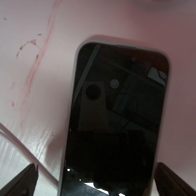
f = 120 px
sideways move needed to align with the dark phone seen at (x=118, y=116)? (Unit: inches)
Right 0.7 in

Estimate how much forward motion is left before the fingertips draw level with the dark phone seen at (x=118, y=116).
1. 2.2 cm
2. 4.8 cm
1

